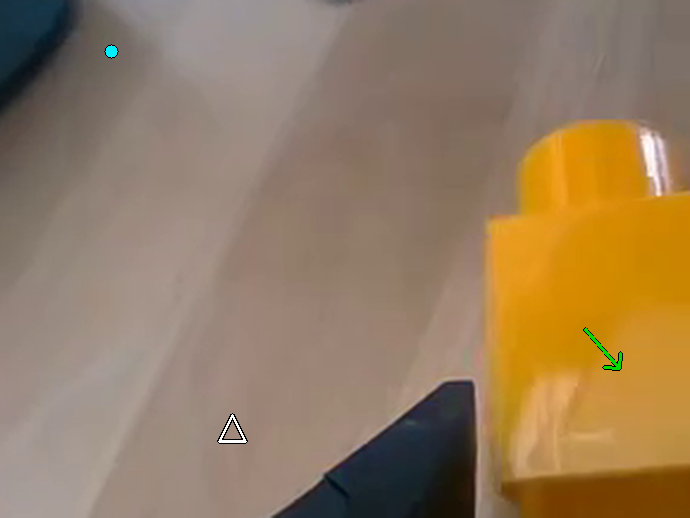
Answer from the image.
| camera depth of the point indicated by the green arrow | 9.1 cm. |
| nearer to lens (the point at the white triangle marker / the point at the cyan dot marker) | The point at the white triangle marker. |
